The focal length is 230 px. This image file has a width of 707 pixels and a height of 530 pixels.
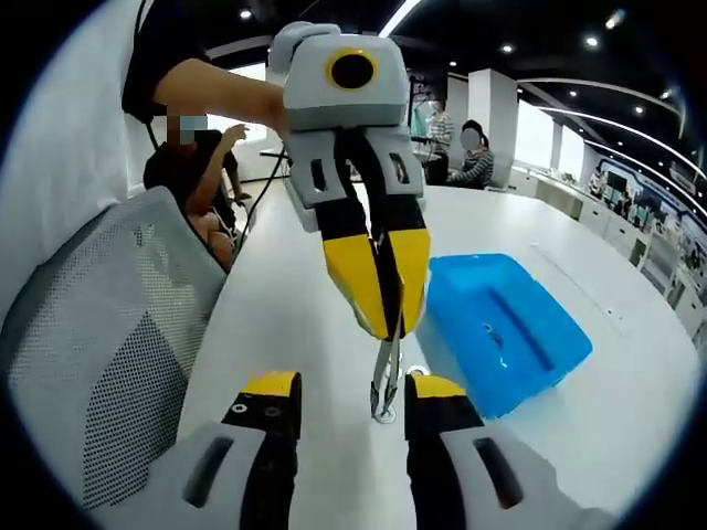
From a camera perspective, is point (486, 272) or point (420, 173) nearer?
point (420, 173)

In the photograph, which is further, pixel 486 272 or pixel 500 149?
pixel 500 149

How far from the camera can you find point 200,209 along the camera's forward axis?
2.296 feet

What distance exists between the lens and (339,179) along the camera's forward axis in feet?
0.379

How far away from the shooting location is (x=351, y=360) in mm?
191

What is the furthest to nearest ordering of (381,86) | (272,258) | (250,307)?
(272,258) > (250,307) > (381,86)

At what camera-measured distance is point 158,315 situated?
179 millimetres

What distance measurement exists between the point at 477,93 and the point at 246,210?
4.334m

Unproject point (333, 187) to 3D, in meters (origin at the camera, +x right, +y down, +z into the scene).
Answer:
(-0.011, -0.042, 0.112)

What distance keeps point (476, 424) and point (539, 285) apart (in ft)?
0.703

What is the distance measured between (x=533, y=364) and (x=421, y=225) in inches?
7.68

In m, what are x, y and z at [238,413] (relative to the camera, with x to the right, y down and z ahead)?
(-0.045, 0.055, 0.069)

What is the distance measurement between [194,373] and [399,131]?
10.12 inches

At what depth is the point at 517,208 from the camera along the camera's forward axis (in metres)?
0.642

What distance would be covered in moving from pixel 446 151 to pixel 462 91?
269.6 centimetres

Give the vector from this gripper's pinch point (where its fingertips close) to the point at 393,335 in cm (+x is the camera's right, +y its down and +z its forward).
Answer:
(1.2, -3.4, -3.1)

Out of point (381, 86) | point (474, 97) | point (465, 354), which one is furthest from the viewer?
point (474, 97)

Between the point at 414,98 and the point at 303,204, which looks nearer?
the point at 303,204

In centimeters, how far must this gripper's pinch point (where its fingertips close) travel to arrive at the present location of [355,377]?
5.8

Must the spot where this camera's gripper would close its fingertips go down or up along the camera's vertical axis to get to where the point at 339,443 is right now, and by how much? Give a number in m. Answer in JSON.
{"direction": "down", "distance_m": 0.058}

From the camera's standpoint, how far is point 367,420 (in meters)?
0.144

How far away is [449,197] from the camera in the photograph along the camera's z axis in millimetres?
652

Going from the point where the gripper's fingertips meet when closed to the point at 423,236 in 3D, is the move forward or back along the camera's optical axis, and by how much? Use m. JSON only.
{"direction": "back", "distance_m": 0.019}

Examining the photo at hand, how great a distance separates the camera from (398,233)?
0.347 ft

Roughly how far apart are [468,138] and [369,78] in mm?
2278

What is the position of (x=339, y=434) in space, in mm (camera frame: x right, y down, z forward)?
(-11, 116, 134)

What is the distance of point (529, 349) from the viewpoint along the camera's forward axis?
0.604ft
